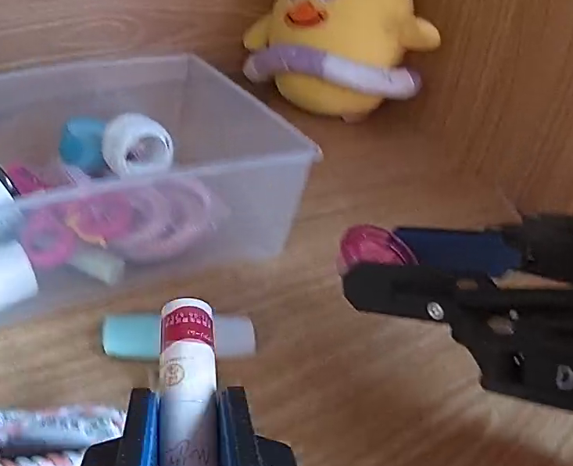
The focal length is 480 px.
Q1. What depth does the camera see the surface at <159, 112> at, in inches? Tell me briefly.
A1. From the viewpoint of this photo, the surface at <159, 112> is 13.9 in away.

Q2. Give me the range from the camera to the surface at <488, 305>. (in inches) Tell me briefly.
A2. The camera sees the surface at <488, 305> at a depth of 5.2 in.

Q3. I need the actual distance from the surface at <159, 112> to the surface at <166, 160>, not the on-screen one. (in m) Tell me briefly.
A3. Between the surface at <159, 112> and the surface at <166, 160>, the distance is 0.099 m.

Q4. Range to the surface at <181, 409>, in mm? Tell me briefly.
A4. Measured from the camera, the surface at <181, 409> is 110 mm away.

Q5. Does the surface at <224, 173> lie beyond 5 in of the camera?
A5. yes

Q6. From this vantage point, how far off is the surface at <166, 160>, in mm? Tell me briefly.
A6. The surface at <166, 160> is at a depth of 271 mm.

